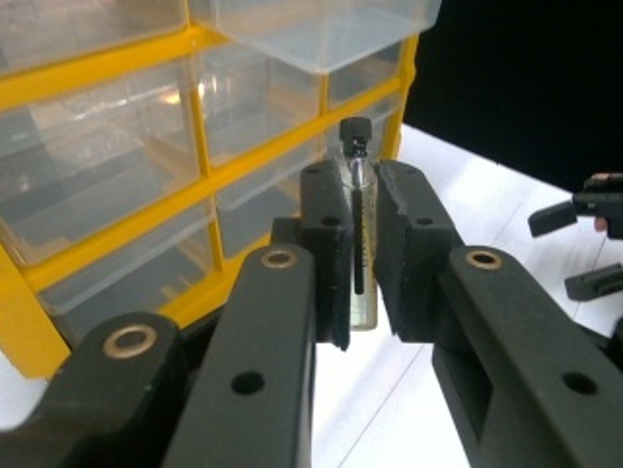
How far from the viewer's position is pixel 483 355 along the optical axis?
2.51 inches

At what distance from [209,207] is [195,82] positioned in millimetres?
86

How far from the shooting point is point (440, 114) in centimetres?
127.0

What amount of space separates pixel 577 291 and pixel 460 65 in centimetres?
102.6

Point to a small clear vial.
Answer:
(359, 254)

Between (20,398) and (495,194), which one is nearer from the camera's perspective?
(20,398)

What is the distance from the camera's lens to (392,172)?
0.106 meters

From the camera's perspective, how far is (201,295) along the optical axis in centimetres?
33.3

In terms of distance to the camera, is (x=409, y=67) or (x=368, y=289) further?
(x=409, y=67)

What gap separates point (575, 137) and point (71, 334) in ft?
4.022

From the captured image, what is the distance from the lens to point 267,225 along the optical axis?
0.368m

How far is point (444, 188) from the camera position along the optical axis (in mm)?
497

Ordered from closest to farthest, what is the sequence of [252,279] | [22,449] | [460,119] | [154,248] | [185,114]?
[22,449] < [252,279] < [185,114] < [154,248] < [460,119]

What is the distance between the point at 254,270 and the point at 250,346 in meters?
0.020

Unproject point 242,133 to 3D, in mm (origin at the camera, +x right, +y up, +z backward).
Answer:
(-47, 68, -289)

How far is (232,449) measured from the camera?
0.046 meters

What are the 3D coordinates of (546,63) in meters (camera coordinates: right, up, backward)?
(0.598, 0.434, -1.046)

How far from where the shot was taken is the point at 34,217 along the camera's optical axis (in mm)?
205
